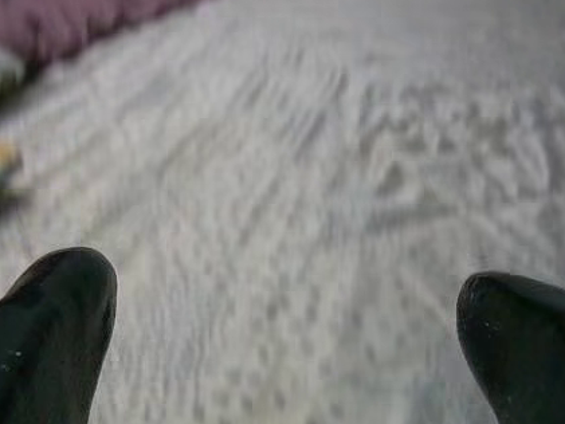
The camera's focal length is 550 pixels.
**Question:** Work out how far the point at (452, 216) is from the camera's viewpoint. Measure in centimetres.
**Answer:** The depth of the point at (452, 216) is 41 cm.

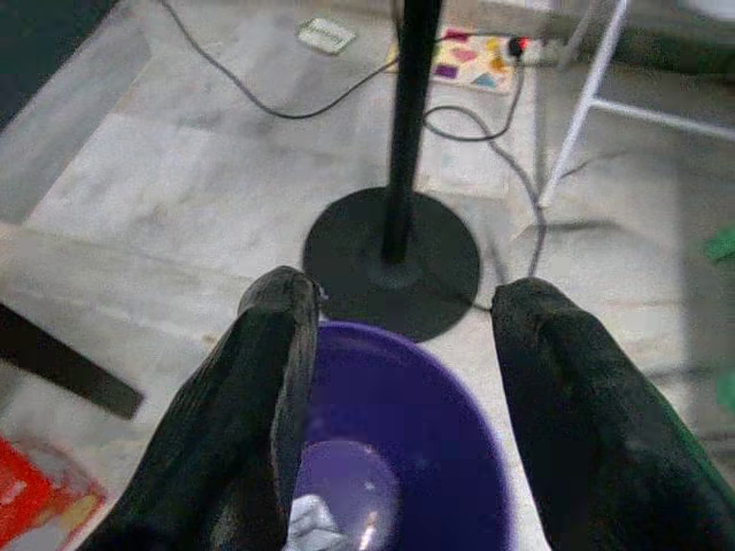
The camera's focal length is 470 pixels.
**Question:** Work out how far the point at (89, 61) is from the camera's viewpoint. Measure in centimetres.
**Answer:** The depth of the point at (89, 61) is 98 cm.

